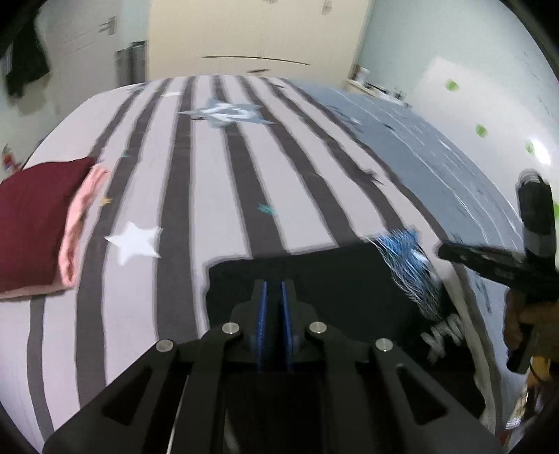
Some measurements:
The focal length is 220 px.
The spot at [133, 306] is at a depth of 5.9 inches.
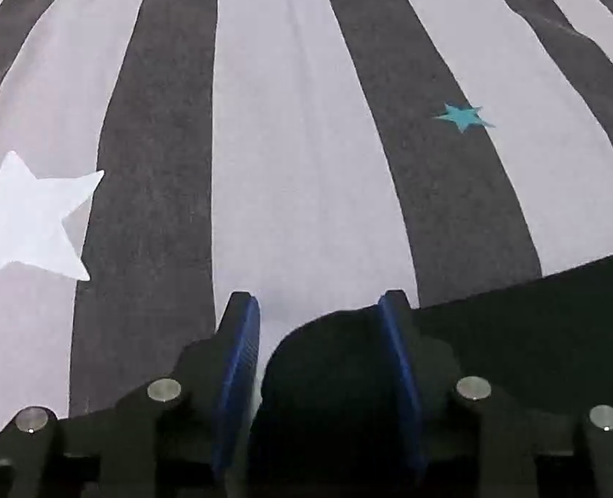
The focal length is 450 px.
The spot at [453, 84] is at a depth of 6.5 inches.
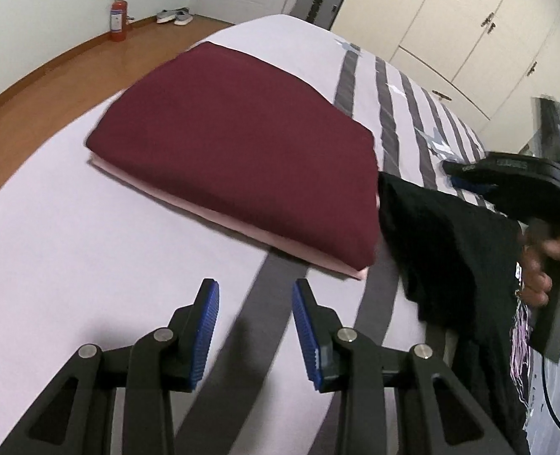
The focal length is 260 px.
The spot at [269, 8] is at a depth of 57.8 inches.
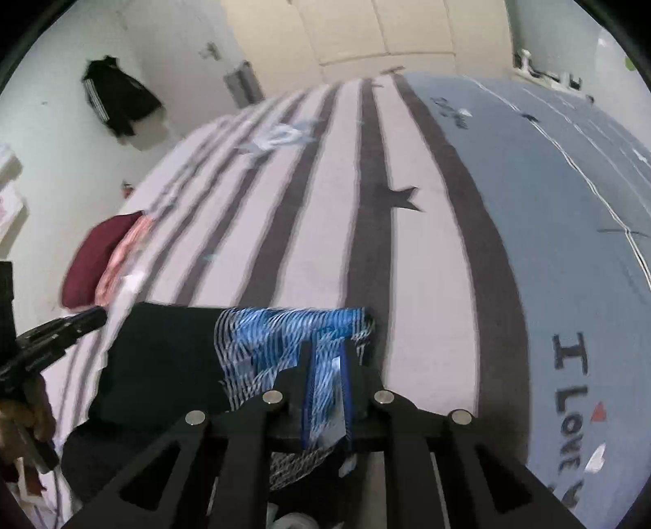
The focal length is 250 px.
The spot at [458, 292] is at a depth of 6.6 inches.
